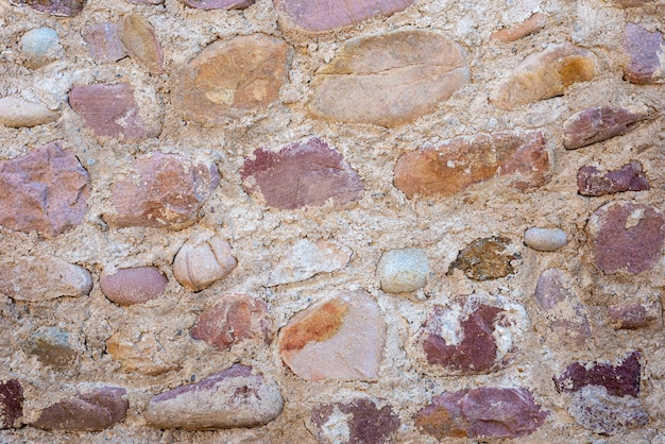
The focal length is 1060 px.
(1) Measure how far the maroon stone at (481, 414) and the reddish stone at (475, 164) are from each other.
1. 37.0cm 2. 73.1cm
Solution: 1.
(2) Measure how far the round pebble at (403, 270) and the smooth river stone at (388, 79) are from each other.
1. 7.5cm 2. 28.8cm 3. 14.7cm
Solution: 2.
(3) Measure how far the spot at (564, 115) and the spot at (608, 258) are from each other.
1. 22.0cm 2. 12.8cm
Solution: 1.
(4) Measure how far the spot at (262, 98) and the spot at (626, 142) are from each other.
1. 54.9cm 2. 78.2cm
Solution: 1.
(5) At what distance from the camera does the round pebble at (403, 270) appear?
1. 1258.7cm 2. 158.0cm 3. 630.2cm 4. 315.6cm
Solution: 2.
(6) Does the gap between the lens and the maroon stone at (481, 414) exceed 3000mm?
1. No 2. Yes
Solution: 1.
